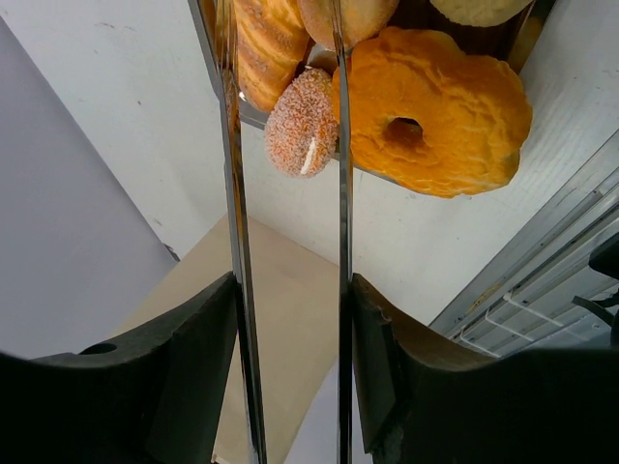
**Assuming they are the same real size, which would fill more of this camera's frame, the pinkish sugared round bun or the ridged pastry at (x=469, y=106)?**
the ridged pastry

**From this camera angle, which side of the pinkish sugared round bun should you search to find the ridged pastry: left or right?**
right

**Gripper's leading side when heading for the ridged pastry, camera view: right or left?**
right

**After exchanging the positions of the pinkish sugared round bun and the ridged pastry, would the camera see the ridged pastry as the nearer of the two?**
no

